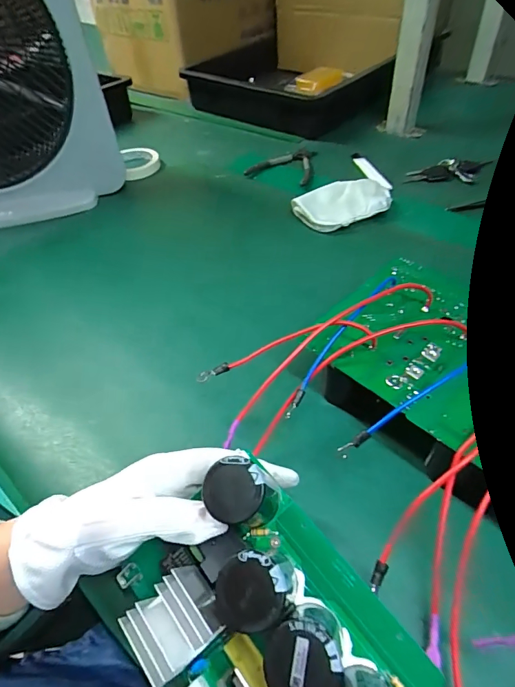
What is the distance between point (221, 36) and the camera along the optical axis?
3.114ft

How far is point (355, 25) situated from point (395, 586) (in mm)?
1131

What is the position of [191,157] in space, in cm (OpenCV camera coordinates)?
(-12.1, -34.4, 75.3)

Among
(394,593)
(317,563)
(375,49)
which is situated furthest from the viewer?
(375,49)

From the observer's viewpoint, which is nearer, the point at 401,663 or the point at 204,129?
the point at 401,663

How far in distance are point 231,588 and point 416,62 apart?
0.81 meters

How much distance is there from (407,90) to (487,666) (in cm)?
81.1

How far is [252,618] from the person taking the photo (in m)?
0.19

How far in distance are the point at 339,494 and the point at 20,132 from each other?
0.61 metres

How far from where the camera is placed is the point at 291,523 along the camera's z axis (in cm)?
25.3

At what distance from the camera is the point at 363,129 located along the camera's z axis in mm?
791

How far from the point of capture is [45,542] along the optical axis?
244 mm

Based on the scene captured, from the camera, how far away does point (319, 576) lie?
0.24 meters

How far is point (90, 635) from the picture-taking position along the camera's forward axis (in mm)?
422

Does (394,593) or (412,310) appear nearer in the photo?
(394,593)

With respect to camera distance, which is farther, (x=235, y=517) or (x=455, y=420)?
(x=455, y=420)

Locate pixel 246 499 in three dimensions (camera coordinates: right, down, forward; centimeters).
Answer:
(-0.6, 8.3, 21.6)

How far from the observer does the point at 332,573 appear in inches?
9.36

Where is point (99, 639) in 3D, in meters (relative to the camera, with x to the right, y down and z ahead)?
(-0.163, 0.306, 0.421)

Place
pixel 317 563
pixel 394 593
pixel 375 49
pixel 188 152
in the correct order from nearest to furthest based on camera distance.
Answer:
pixel 317 563, pixel 394 593, pixel 188 152, pixel 375 49

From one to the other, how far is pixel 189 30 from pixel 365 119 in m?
0.47

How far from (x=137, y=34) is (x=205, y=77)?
26.3 cm

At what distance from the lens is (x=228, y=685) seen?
0.23 m
